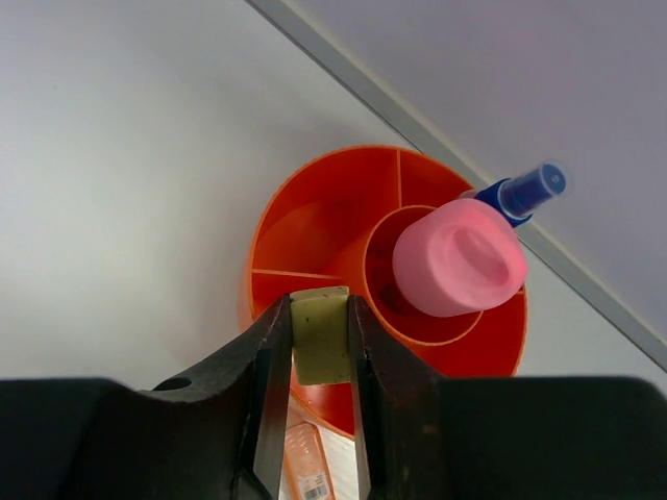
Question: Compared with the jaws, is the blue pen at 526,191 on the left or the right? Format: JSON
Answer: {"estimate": "right"}

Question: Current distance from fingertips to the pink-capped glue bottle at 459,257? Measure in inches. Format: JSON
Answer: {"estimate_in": 2}

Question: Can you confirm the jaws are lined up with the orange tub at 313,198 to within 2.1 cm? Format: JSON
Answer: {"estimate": false}

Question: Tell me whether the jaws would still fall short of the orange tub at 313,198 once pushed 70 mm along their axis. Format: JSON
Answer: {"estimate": true}

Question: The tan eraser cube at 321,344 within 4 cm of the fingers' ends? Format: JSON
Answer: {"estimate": true}

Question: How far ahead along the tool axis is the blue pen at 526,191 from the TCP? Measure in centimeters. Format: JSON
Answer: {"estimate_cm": 4}

